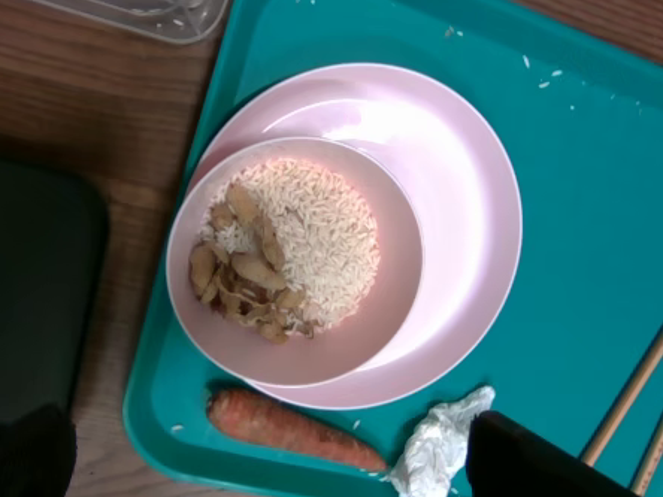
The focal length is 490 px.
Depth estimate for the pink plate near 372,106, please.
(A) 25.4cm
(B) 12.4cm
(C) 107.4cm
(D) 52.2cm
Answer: A
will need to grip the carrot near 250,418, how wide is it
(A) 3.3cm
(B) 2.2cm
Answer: B
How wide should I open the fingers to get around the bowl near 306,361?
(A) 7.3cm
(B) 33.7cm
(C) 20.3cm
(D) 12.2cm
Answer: D
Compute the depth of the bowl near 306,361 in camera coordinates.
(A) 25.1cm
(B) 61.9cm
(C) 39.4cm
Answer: A
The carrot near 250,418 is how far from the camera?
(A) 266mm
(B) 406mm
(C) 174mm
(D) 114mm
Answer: A
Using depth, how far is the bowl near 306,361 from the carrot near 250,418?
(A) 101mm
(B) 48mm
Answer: B
